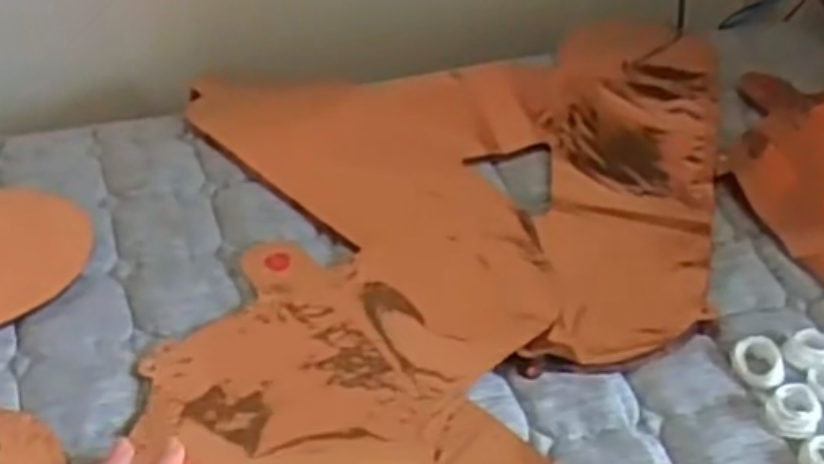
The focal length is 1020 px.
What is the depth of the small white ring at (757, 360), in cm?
57.2
